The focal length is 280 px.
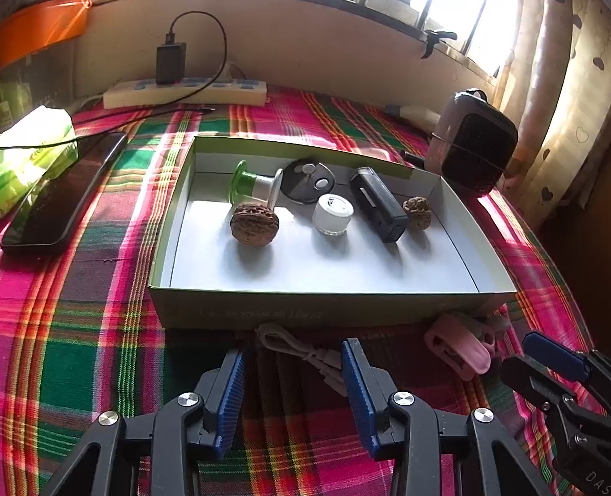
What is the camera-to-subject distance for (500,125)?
0.254 m

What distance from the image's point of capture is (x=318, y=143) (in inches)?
12.03

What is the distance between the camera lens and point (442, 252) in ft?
0.732

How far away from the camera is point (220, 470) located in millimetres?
85

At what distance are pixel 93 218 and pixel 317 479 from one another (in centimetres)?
21.6

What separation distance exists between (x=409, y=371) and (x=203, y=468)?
12.1cm

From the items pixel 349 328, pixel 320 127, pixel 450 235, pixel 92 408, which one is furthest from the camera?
pixel 320 127

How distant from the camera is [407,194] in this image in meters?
0.268

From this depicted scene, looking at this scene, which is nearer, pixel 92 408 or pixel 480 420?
pixel 480 420

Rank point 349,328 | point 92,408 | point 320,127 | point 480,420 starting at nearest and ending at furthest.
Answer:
point 480,420 < point 92,408 < point 349,328 < point 320,127

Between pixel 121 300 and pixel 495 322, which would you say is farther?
pixel 495 322

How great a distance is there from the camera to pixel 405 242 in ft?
0.713

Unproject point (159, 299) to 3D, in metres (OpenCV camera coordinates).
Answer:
(-0.061, 0.020, 0.102)

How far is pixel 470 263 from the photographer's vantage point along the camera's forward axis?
0.214m

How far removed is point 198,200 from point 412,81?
21.40 inches

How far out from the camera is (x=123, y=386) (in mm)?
97

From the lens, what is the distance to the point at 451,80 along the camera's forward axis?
0.490 metres

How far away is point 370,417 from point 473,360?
0.104 m

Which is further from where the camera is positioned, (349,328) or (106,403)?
(349,328)

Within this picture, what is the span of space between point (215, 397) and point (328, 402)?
67 millimetres

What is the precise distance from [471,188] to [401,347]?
0.276m

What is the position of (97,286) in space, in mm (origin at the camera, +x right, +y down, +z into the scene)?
(-121, 20, 126)

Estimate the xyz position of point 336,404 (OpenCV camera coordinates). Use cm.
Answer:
(1.6, 7.7, 11.9)
